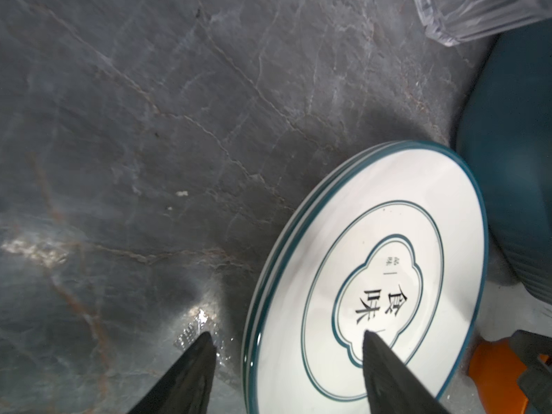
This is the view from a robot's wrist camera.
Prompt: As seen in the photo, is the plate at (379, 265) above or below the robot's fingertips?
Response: In the photo, the plate at (379, 265) is above the robot's fingertips.

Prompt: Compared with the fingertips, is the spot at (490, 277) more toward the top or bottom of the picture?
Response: The spot at (490, 277) is closer to the top edge than the fingertips.

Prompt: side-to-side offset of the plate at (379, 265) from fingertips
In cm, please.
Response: Should be 6.1 centimeters right.

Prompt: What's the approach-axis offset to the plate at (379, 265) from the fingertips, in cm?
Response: 6.0 centimeters ahead.

